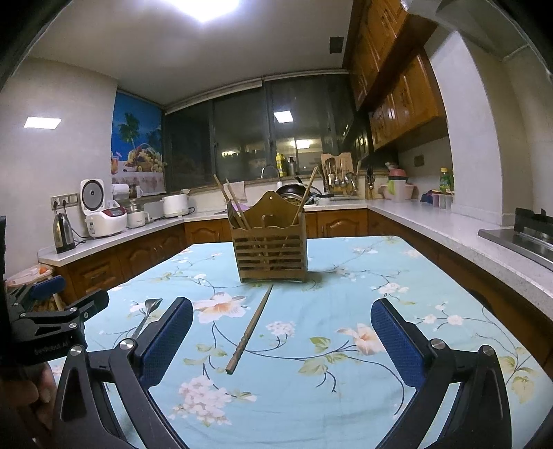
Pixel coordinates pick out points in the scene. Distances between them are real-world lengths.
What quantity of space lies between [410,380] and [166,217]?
7.136 ft

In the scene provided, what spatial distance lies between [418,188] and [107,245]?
2.242 meters

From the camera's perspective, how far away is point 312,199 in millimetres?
1594

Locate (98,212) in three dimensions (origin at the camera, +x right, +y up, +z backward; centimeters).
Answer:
(-119.5, 16.1, -100.8)

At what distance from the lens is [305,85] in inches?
73.62

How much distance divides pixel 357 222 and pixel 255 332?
50.50 inches

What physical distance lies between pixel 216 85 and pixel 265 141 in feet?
3.172

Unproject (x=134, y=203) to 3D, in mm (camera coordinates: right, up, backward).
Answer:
(-1180, 270, -1410)

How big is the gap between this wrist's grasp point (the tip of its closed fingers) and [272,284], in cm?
29.7

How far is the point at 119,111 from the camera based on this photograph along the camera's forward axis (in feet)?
4.605

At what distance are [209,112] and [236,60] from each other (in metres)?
0.764

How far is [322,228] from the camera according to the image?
4.767 ft

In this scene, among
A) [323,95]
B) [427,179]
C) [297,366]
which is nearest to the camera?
[297,366]

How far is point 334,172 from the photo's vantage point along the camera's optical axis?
5.542 ft

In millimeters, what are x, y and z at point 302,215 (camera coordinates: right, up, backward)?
(41, 42, -408)

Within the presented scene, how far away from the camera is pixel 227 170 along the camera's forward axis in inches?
86.88

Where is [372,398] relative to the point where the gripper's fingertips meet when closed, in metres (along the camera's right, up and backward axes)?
(0.083, -0.111, -0.010)

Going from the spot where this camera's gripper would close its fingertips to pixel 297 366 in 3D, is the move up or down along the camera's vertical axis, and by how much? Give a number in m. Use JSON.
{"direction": "down", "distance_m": 0.104}

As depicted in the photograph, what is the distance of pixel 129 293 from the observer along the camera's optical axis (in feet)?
1.288

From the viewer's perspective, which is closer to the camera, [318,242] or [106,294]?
[106,294]

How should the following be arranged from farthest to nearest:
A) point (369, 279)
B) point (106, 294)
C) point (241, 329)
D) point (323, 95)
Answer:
point (323, 95) > point (369, 279) > point (241, 329) > point (106, 294)

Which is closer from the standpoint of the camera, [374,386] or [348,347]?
[374,386]

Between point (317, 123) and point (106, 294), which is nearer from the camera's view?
point (106, 294)

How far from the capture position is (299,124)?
198.7cm

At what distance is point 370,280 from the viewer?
38.2 centimetres

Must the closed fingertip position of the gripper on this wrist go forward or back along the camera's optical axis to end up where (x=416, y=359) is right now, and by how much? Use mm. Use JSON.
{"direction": "back", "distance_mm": 72}

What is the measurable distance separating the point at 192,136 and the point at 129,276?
1.860 meters
